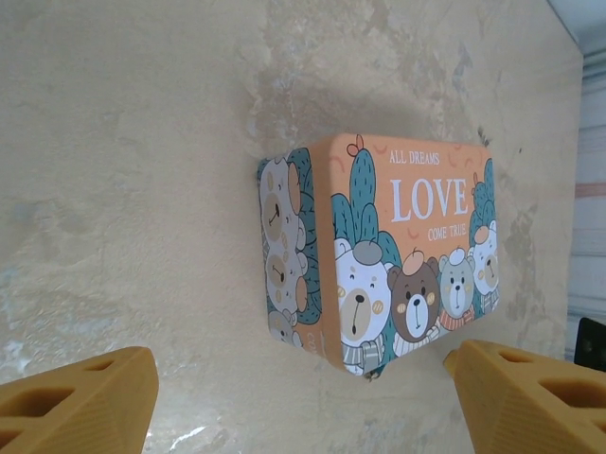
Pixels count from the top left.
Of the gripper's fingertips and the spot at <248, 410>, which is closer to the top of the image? the gripper's fingertips
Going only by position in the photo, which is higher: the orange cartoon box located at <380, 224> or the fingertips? the orange cartoon box located at <380, 224>
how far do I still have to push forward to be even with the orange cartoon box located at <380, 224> 119 mm
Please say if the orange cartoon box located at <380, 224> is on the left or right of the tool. right
